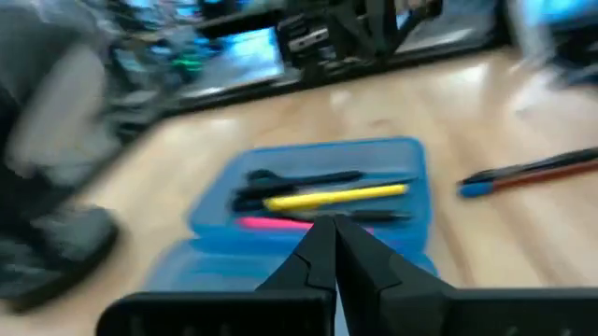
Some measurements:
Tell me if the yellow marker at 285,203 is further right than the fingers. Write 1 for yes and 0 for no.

0

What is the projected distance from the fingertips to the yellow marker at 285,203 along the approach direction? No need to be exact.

19 centimeters

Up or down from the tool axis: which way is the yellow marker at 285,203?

down

